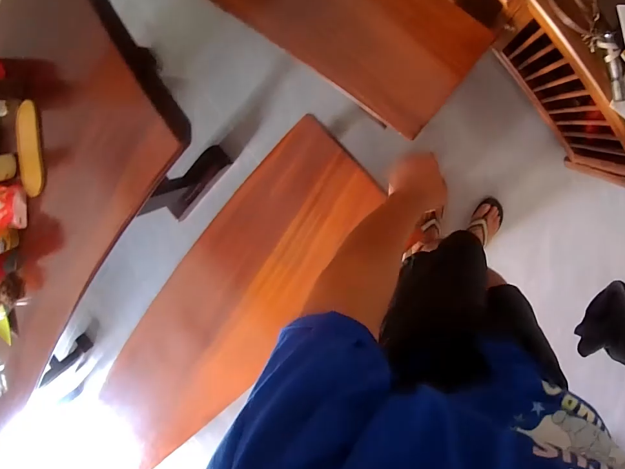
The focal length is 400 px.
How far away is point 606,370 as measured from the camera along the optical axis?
1213mm

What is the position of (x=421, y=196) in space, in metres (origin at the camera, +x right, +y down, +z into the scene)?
(0.154, -0.055, 0.550)

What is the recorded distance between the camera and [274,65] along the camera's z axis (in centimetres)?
128.5

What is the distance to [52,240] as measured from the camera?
0.90m

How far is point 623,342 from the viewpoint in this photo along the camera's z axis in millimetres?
432

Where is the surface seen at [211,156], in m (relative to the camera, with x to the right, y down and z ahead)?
(-0.379, -0.277, 1.413)

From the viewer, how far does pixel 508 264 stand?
123.9cm

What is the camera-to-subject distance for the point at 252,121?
4.439ft

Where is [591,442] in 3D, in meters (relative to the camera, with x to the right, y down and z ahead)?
(0.248, 0.204, 0.267)

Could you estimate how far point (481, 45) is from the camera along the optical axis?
0.70 meters

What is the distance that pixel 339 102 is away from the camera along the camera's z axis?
131.3cm

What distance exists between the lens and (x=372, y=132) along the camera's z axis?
1.30m
